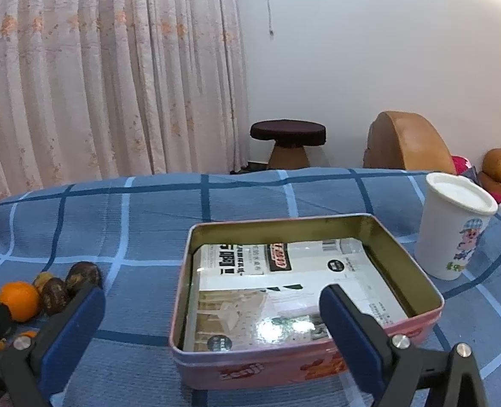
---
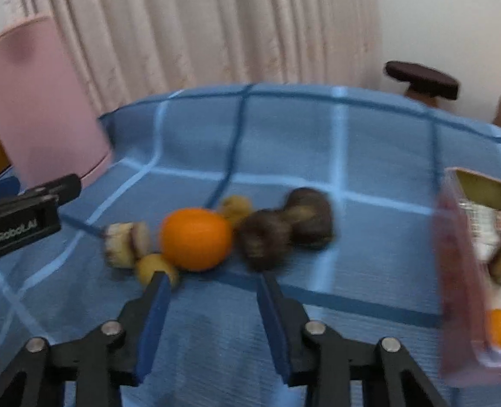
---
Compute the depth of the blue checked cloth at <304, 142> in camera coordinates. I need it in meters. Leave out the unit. 0.250
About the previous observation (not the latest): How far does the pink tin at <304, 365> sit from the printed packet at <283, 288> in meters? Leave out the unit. 0.101
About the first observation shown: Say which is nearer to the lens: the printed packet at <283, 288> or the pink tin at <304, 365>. pink tin
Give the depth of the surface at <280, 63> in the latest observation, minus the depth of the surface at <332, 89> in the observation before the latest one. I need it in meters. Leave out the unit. -0.990
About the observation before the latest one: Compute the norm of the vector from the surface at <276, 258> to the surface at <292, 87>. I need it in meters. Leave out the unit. 2.367
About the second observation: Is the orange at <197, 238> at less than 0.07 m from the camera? no
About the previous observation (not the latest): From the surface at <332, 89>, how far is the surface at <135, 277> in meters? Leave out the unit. 2.414
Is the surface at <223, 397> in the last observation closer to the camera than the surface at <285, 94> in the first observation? yes
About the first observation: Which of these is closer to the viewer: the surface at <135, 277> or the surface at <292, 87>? surface at <135, 277>
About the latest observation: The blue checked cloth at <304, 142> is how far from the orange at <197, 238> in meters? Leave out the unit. 0.152
